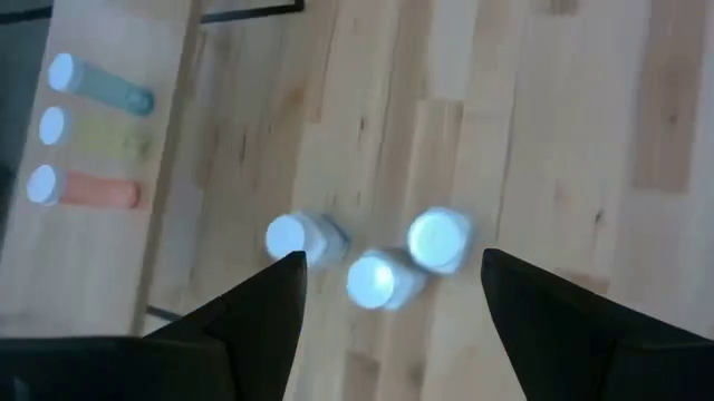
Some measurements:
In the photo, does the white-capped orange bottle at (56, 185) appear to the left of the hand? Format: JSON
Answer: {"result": true}
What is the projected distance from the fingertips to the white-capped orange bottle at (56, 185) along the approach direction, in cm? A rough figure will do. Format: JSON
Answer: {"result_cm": 13}
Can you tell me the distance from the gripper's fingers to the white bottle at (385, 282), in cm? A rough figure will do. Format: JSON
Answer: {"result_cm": 17}
